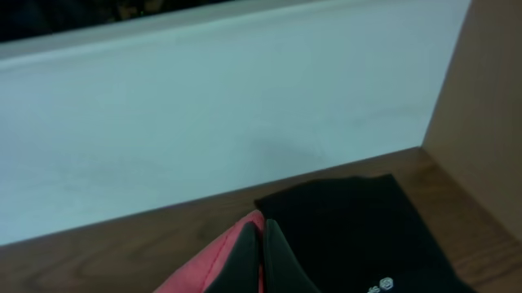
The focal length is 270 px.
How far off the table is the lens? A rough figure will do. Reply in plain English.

The camera is at 476 mm.

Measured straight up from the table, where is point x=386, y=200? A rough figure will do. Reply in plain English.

It's 0 mm up.

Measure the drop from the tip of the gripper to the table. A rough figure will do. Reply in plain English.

The drop is 388 mm.

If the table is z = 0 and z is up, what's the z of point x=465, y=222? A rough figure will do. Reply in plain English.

Its height is 0 mm.

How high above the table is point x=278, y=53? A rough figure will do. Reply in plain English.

It's 301 mm up.

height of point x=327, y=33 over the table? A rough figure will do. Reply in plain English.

It's 318 mm up.

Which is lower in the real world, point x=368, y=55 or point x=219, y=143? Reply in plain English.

Point x=219, y=143 is lower.

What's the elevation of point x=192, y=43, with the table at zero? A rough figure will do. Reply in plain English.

Its height is 342 mm.

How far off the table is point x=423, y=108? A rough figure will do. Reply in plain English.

It's 117 mm up.

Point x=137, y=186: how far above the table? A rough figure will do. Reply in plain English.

It's 86 mm up.

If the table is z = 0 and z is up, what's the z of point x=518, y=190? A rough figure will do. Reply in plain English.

Its height is 85 mm.

